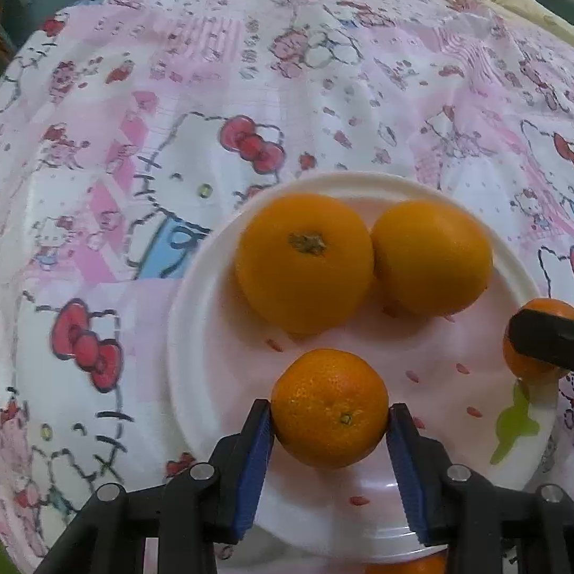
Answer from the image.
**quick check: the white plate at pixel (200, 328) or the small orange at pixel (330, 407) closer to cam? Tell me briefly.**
The small orange, by the look of it.

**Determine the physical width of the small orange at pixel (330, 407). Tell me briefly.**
Roughly 1.6 inches.

